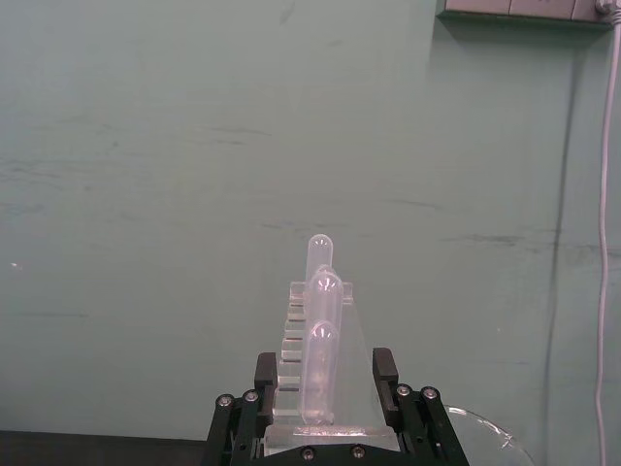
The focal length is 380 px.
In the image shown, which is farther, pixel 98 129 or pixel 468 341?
pixel 468 341

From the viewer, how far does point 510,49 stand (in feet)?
1.778

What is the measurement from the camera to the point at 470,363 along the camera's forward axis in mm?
668

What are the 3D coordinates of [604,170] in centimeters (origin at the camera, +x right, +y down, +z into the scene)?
(46.3, -10.0, 59.2)

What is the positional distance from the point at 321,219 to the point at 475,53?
0.324m

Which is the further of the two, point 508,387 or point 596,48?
point 508,387

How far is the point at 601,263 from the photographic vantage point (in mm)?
638

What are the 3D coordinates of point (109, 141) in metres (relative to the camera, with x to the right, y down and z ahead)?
(-0.288, -0.134, 0.548)

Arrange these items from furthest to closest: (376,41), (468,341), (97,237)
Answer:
1. (468,341)
2. (97,237)
3. (376,41)

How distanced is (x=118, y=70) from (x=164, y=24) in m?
0.089

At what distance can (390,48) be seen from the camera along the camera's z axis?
531 millimetres

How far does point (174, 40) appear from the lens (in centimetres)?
51.5

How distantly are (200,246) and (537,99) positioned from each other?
0.553 meters

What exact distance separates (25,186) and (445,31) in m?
0.653

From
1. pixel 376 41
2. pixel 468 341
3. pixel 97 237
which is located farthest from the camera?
pixel 468 341

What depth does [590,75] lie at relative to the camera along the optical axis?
0.556 meters

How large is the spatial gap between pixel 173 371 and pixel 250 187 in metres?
0.357

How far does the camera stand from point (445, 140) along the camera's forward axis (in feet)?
1.853

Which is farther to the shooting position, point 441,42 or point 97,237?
point 97,237

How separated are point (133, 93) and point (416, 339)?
1.903 feet

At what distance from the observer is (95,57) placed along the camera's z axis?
517 millimetres

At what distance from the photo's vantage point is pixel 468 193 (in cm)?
58.6

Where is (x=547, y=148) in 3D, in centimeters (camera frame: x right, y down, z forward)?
(36.6, -13.2, 58.1)
